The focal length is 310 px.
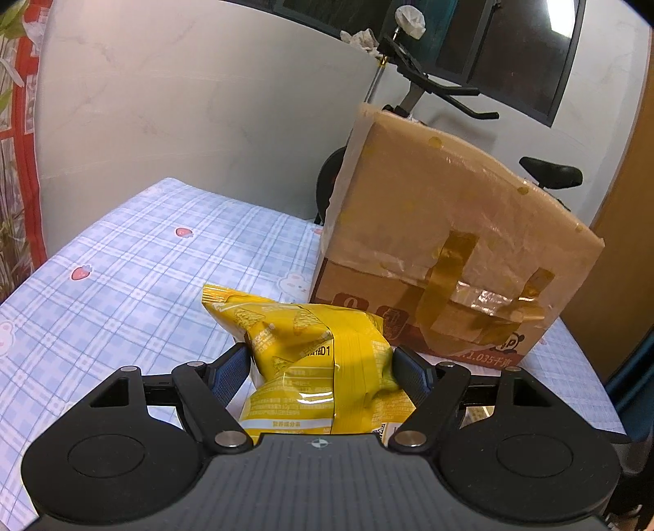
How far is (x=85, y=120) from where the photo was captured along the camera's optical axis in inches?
23.91

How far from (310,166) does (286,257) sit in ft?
3.689

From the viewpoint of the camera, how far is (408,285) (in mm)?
278

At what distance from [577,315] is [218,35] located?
4.379ft

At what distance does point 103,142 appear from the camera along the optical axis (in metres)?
0.697

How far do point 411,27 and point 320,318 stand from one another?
1.689 m

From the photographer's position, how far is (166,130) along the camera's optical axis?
840mm

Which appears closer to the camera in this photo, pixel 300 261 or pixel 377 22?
pixel 300 261

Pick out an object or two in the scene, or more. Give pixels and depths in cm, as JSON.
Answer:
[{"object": "puffy yellow snack bag", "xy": [315, 359], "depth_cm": 12.1}, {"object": "exercise bike", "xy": [425, 85], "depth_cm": 79.7}]

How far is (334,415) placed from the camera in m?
0.112

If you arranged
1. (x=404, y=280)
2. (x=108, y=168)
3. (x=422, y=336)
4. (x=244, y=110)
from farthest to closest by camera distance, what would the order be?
(x=244, y=110), (x=108, y=168), (x=422, y=336), (x=404, y=280)

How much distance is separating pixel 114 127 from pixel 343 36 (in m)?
1.108

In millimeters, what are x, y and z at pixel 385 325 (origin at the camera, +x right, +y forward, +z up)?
(64, 310, -49)

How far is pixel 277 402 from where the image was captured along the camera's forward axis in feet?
0.364

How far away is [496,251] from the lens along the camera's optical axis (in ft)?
0.811

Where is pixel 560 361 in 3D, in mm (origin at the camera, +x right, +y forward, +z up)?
(414, 398, -146)

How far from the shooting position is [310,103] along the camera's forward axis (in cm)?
119.4

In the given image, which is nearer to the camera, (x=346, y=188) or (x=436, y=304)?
(x=346, y=188)
